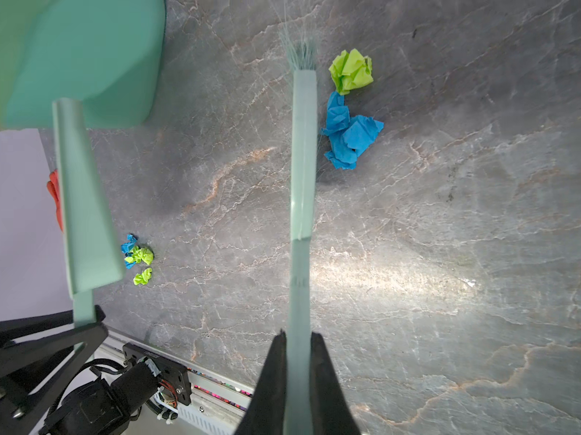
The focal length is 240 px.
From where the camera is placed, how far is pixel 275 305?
0.30 metres

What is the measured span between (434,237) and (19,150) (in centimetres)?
79.5

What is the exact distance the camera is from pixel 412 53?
17.4 cm

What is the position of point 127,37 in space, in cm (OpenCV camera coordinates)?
(-17.0, -17.7, 25.5)

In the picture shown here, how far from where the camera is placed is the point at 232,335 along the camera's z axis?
35.3 centimetres

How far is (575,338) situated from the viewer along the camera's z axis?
0.17 m

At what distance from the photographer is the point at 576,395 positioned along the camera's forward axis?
0.565ft

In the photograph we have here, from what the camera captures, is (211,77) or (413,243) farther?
(211,77)

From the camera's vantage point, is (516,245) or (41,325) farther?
(41,325)

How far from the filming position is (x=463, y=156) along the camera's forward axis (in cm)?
17.3

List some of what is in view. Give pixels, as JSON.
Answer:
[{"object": "brush", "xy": [304, 158]}]

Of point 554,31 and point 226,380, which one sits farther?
point 226,380

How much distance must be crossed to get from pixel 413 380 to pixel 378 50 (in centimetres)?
27.3

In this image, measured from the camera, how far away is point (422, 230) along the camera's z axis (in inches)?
7.77

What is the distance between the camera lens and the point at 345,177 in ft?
0.72

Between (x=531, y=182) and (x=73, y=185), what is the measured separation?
0.944 ft

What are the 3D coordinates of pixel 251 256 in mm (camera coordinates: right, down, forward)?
(-46, 44, 300)

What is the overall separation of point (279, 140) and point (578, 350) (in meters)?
0.27
